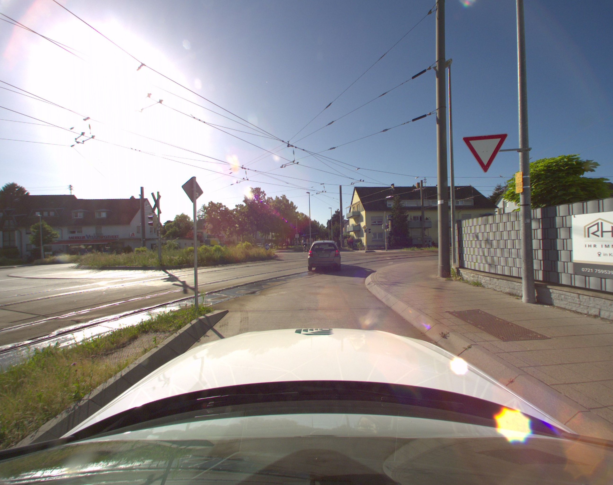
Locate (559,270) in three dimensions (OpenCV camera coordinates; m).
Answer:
(4.51, 0.53, 4.17)

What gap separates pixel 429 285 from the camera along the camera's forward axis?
646 centimetres

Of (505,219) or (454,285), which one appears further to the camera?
(454,285)

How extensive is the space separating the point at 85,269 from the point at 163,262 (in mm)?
4288

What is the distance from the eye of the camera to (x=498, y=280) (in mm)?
5448

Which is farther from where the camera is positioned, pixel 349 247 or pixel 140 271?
pixel 349 247

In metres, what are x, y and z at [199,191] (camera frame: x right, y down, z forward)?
(-2.55, -1.12, 5.29)

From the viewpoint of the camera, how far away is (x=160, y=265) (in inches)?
536

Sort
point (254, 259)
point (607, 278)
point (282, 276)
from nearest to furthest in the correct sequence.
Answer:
point (607, 278) < point (282, 276) < point (254, 259)

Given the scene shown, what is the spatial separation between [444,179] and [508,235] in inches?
115

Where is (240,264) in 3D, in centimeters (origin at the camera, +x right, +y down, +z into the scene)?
(-484, 157, 1570)

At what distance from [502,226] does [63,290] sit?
1360 centimetres

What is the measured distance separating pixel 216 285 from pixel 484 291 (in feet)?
26.2

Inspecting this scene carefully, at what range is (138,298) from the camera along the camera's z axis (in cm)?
659

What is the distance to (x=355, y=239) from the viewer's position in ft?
141

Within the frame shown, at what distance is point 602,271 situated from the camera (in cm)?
354

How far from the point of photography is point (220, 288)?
7826 mm

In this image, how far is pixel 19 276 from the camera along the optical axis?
451 inches

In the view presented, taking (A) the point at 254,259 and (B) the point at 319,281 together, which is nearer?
(B) the point at 319,281

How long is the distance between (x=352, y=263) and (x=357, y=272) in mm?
3794

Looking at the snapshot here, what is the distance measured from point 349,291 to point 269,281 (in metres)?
3.39

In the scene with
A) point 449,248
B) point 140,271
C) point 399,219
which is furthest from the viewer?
point 399,219

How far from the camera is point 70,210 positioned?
41.1 m
